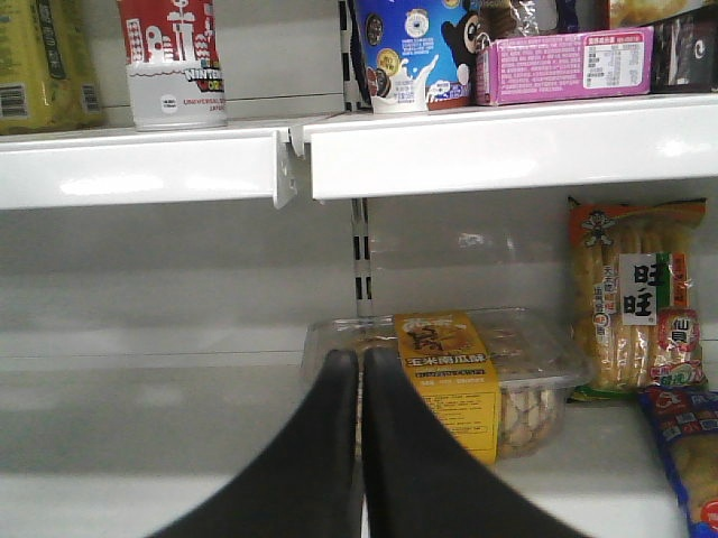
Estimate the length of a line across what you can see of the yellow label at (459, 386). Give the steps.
Actual span ~ 14.7 cm
Edge pixels: (419, 314), (496, 450)
Span in pixels = sqrt((496 - 419)**2 + (450 - 314)**2) = 156 px
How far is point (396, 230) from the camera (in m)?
0.622
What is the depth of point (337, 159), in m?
0.231
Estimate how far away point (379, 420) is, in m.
0.087
